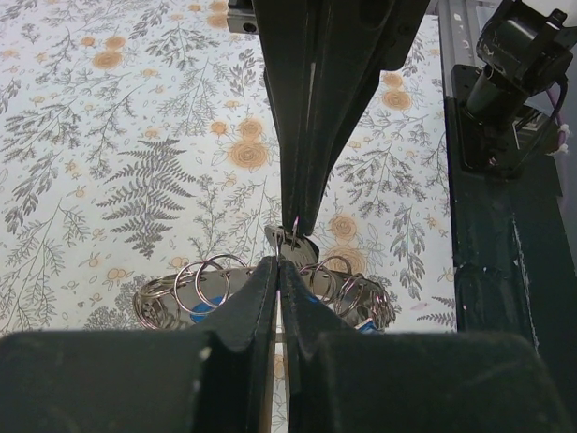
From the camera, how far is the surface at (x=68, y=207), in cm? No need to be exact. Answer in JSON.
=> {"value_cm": 38}
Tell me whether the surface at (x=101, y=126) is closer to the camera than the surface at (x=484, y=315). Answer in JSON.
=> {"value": false}
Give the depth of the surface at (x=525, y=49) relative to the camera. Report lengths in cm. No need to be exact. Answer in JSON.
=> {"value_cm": 37}
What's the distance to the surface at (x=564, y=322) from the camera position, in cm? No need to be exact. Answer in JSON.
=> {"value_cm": 34}
